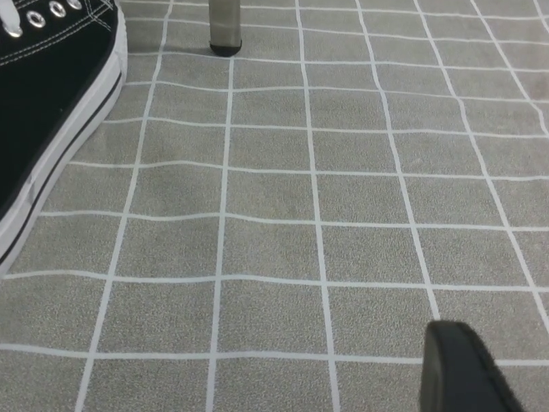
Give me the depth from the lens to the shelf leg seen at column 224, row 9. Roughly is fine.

~43 cm

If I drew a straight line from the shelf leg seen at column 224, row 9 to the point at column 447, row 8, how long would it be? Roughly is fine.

~19 cm

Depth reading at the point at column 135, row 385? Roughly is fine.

~25 cm

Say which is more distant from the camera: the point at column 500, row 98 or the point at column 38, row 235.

the point at column 500, row 98

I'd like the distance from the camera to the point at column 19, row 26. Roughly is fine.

~30 cm

